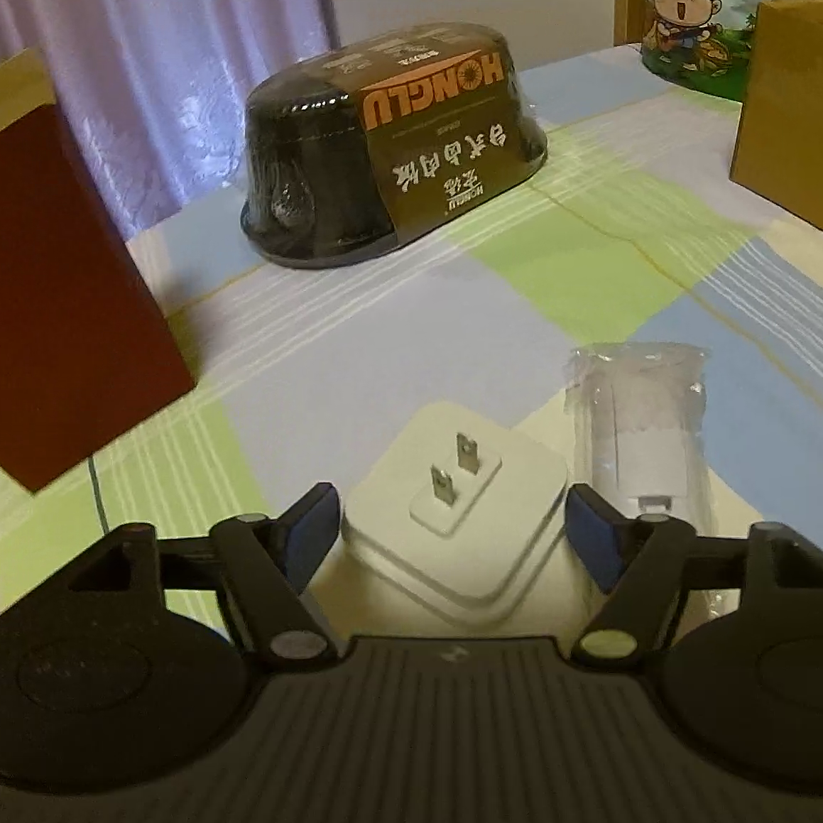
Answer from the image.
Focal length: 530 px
Quick check: width of the white plug adapter?
Answer: 57 mm, roughly.
Need the closer of the white plug adapter and the dark bowl pack to the camera.
Answer: The white plug adapter, it seems.
